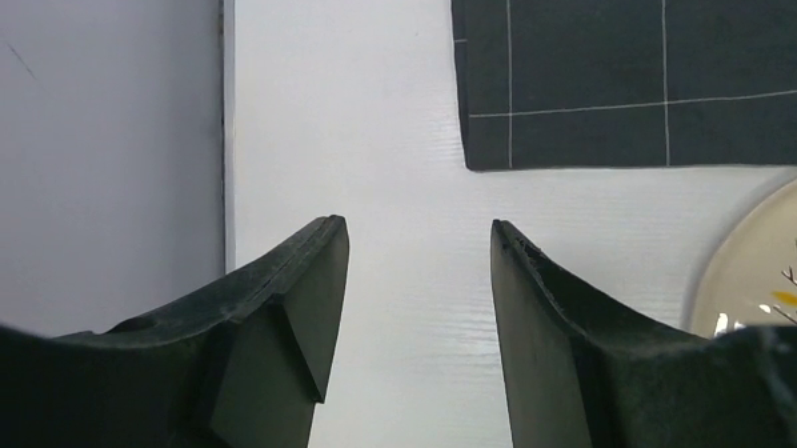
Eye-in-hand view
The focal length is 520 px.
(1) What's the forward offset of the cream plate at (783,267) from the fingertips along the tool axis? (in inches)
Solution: 2.0 inches
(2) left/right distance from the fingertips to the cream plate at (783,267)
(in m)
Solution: Right 0.188 metres
